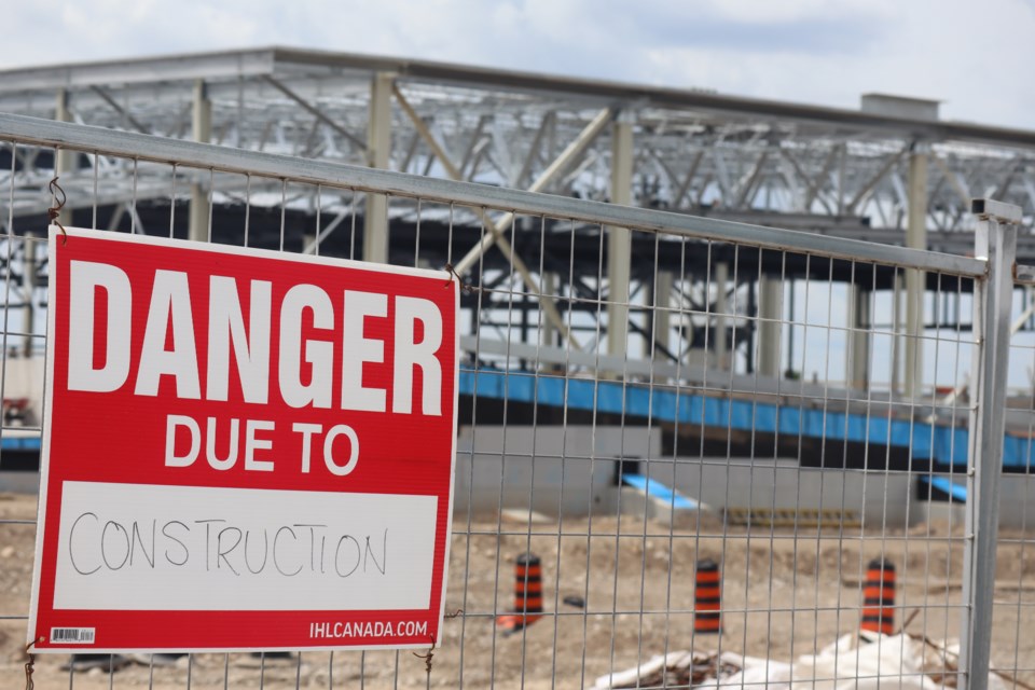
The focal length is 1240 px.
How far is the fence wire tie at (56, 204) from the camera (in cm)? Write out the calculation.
Opposite edges: (54, 173), (63, 243)
Actual size ≈ 17.6 cm
Size in the image = sqrt((63 - 54)^2 + (243 - 173)^2) = 71 px
Depth = focal length * actual size / size in the image = 1240 * 17.6 / 71 = 307.4 cm
